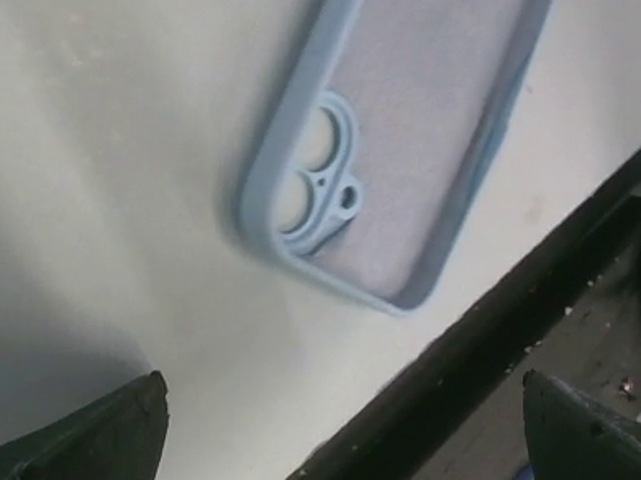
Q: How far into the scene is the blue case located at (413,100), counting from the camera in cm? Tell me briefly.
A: Around 19.0 centimeters.
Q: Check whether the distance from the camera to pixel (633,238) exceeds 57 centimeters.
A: no
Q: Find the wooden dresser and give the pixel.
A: I'd need a view that shows the wooden dresser, and this one doesn't.
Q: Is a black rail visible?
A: yes
